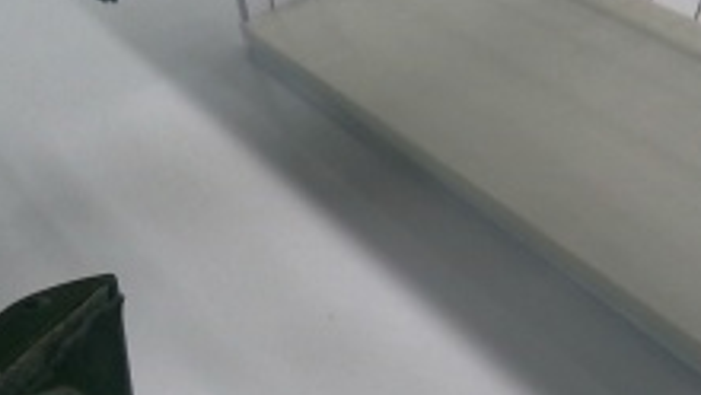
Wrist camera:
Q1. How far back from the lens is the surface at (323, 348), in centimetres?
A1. 23.3

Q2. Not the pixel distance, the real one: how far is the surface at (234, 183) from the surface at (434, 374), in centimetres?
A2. 12.3

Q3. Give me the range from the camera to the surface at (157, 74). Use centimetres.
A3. 35.4

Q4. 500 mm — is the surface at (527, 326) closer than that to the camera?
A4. yes

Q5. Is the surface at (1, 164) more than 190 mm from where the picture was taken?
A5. yes

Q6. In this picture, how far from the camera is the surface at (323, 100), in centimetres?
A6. 32.7

